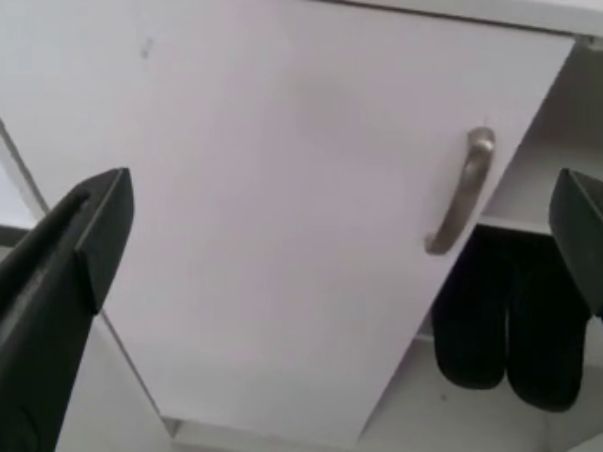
From the lens, the spot at pixel (7,288) is about 87 millimetres away.
The distance from the camera to the spot at pixel (42,291) is 87 millimetres.
The depth of the spot at pixel (586,203) exceeds that of the spot at pixel (56,284) by 21 millimetres.
The distance separating the spot at pixel (541,134) and the spot at pixel (139,399) is roughly 618 millimetres.
The camera is separated from the spot at pixel (598,265) by 106 millimetres.
The estimated distance from the spot at pixel (586,203) to the spot at pixel (598,265) is 13 millimetres.
The range from the camera to the spot at pixel (139,399) is 784 millimetres.
Looking through the camera, the spot at pixel (541,134) is about 439 millimetres away.
